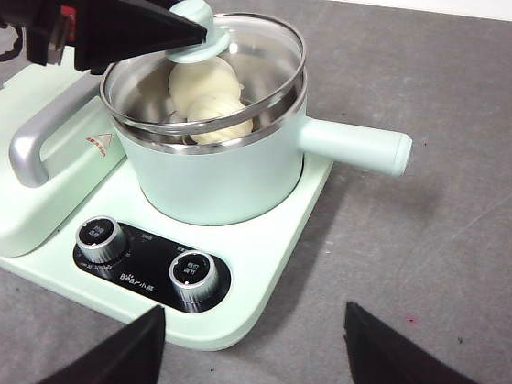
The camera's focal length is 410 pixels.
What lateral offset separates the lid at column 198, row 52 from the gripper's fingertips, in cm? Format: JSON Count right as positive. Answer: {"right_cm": -3.9}
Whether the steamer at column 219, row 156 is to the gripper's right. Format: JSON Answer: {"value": false}
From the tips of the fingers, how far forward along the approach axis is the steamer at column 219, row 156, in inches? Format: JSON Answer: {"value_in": 6.8}
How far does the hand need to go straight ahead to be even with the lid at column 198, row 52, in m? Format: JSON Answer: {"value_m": 0.209}
